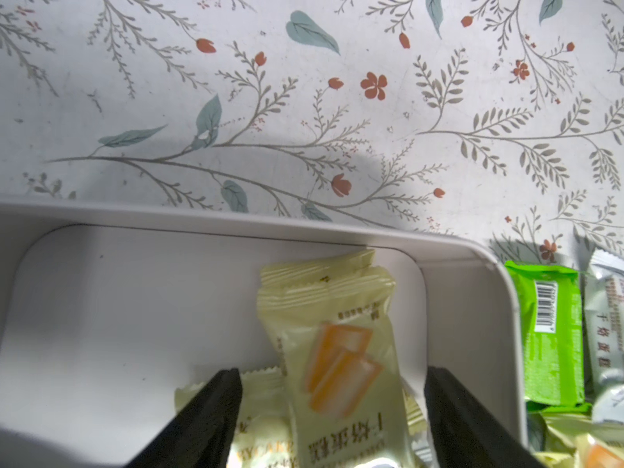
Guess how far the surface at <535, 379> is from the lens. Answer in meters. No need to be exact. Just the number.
0.13
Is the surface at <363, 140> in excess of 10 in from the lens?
no
